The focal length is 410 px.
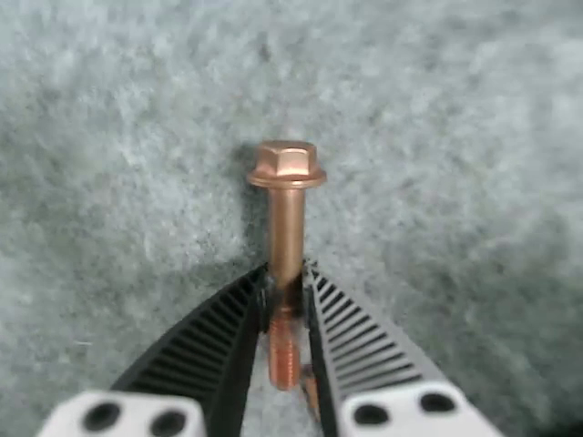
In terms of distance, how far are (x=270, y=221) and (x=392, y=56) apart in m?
0.053

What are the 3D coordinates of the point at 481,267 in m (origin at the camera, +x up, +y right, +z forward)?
(-0.014, 0.055, 0.119)

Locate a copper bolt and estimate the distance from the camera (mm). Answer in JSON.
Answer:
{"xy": [286, 214], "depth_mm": 106}

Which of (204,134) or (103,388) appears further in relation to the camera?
(103,388)

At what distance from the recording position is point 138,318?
0.142m

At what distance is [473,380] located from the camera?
13.1 centimetres

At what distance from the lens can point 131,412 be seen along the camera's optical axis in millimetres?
70

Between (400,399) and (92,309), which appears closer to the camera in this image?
(400,399)

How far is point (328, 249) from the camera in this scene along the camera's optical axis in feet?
0.408

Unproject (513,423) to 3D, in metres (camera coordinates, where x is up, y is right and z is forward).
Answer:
(-0.066, 0.072, 0.134)

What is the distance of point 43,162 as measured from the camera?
12.9 centimetres

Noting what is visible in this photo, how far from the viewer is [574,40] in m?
0.099

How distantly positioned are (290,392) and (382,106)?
99 millimetres

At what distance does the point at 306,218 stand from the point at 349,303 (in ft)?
0.100

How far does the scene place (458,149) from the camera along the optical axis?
0.110 m

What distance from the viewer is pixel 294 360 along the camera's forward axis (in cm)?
12.5

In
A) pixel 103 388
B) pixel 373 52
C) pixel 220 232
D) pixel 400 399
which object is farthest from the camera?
pixel 103 388
